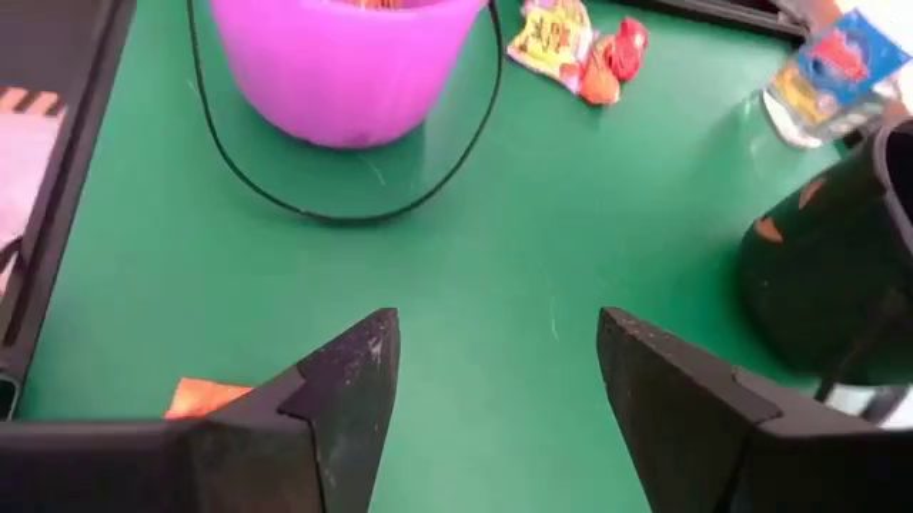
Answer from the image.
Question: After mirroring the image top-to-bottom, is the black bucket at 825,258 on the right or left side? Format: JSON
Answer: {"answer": "right"}

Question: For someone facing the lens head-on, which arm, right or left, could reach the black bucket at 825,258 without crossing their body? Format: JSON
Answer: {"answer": "left"}

